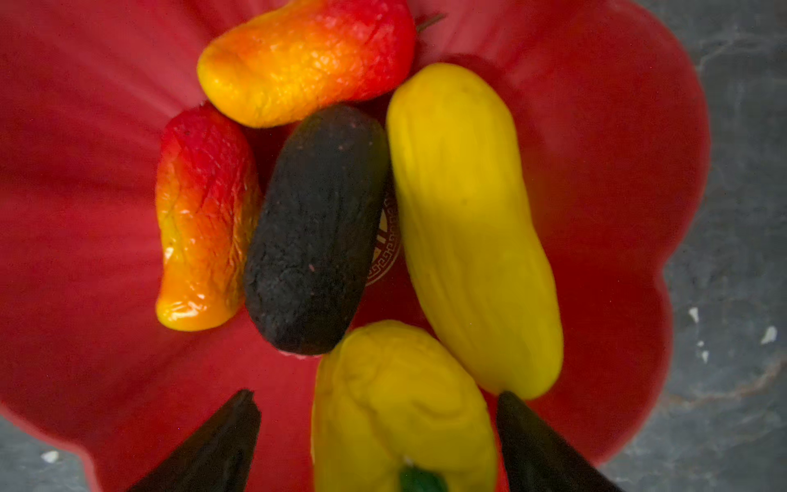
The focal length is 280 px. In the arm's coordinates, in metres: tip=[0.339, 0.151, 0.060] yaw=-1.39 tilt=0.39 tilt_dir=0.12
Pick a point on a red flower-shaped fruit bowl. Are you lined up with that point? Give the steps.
Red flower-shaped fruit bowl: at (85, 178)
Going straight down, the gripper lands at: (378, 401)
Offset right in the image ≈ -0.111 m
Offset up in the image ≈ 0.073 m
Image right, in the arm's axes = (cos(yaw), sin(yaw)) = (cos(-1.39), sin(-1.39)) = (0.180, -0.984)
Image up, in the arm's axes = (-sin(yaw), cos(yaw)) = (0.984, 0.180)
Move = offset right · image right + offset up · image up = -0.111 · (0.180, -0.984) + 0.073 · (0.984, 0.180) = (0.052, 0.122) m
Goal = tip + move = (0.339, 0.151) + (0.052, 0.122) = (0.391, 0.273) m
Distance to move = √(0.052² + 0.122²) = 0.133 m
Lined up (within 0.02 m)? 0.133 ≥ 0.02, so no
